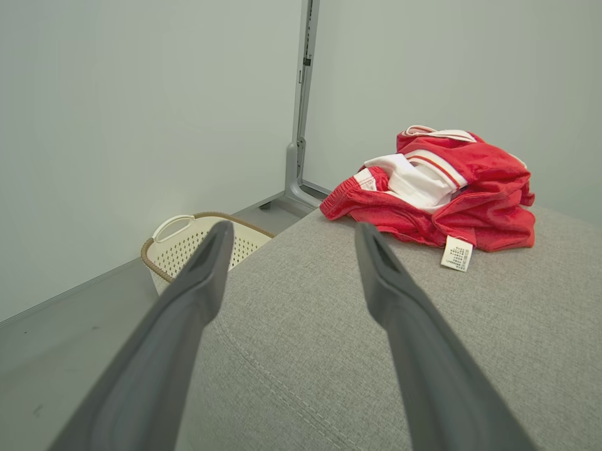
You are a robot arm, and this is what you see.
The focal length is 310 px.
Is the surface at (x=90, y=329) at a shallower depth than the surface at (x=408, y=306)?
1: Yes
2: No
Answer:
2
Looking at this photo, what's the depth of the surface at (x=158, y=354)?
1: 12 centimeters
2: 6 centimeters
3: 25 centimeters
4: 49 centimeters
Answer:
2
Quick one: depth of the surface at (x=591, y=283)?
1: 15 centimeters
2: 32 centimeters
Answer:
2
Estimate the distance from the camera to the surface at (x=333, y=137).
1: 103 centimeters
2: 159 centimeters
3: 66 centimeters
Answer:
1
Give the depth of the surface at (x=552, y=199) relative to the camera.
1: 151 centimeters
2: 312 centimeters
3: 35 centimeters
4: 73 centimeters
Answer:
4
